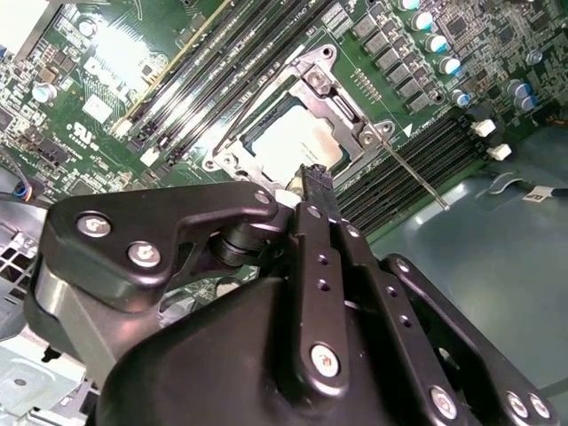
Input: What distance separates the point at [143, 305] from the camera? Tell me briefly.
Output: It's about 7.1 cm away.
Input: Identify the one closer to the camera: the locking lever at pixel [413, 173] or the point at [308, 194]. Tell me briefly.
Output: The point at [308, 194].
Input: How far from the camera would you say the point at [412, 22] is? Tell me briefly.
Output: Estimated at 17.7 cm.
